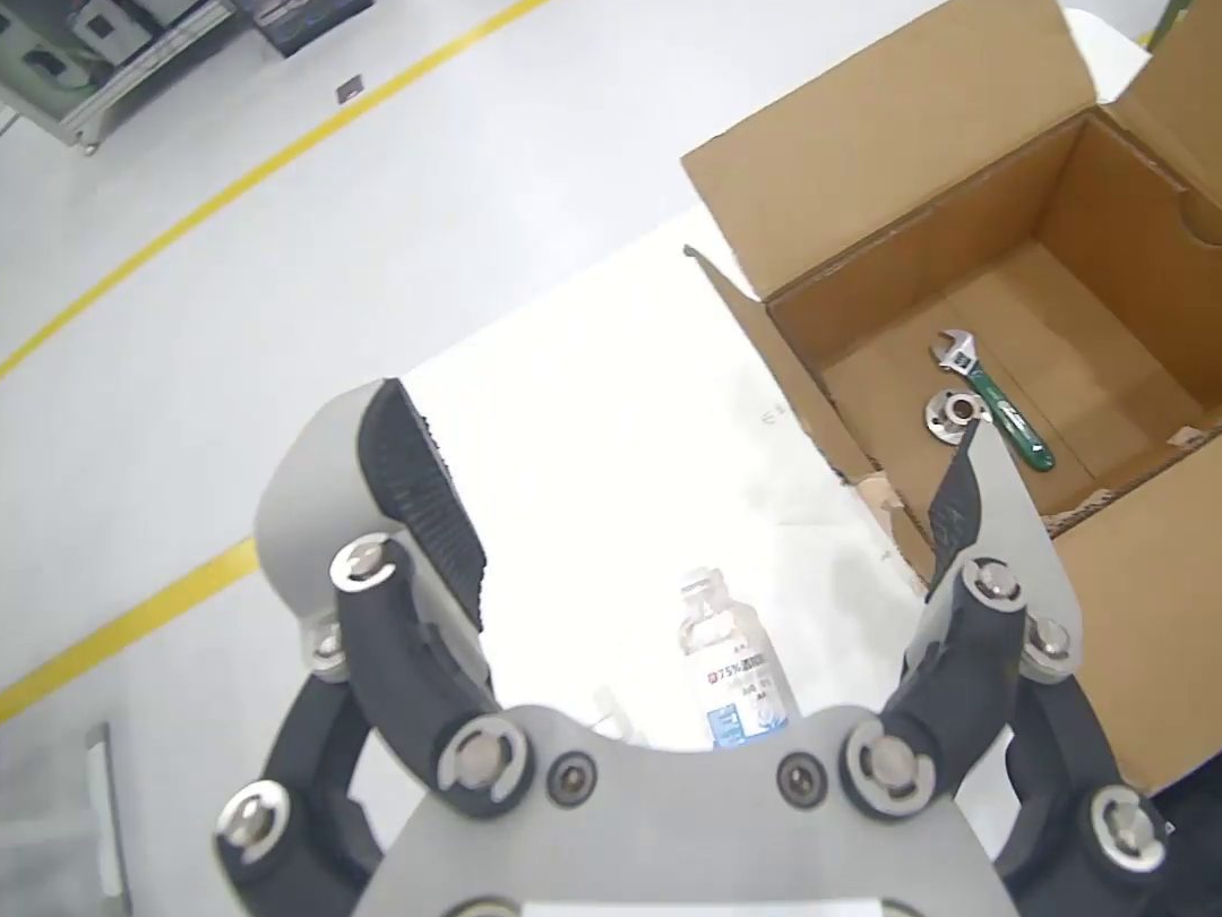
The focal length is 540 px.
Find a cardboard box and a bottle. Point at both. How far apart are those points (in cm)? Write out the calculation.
Cardboard box: at (1162, 270), depth ≈ 41.5 cm
Bottle: at (740, 685), depth ≈ 41.6 cm
Difference in the image plane ≈ 47.1 cm
Depth difference = 41.6 − 41.5 = 0.1 cm
Distance = √(difference in the image plane² + depth difference²) = √(47.1² + 0.1²) = 47.1 cm
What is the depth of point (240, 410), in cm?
151.8
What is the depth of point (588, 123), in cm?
166.7
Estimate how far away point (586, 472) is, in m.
0.539
